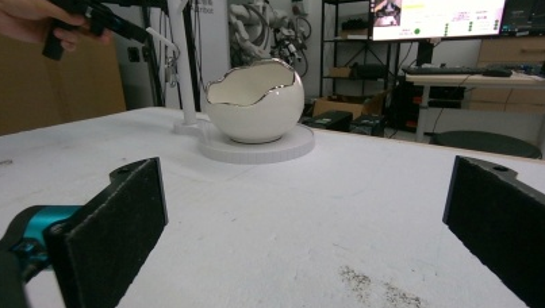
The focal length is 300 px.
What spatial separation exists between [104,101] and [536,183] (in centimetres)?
211.5

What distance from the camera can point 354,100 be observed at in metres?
2.765

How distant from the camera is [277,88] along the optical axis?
1.135 ft

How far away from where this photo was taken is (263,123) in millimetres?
361

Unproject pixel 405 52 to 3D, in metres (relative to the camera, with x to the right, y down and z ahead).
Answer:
(1.291, -0.994, 2.852)

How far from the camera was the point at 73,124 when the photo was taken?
58.4 cm

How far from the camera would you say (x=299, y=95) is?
374 millimetres

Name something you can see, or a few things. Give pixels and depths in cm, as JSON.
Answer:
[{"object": "lit monitor", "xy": [436, 15], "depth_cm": 144.4}]

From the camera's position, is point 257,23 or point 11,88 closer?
point 11,88

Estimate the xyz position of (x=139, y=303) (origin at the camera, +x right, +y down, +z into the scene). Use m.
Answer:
(-0.076, 0.085, 0.166)

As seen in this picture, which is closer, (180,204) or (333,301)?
(333,301)

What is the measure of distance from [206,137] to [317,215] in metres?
0.236

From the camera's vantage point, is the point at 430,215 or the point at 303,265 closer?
the point at 303,265

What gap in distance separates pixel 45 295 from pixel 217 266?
3.99 inches

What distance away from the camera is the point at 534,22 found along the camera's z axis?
130.8cm

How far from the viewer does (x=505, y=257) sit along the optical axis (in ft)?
0.237

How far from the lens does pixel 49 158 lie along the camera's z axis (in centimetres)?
40.0

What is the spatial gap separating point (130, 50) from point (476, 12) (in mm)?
2208
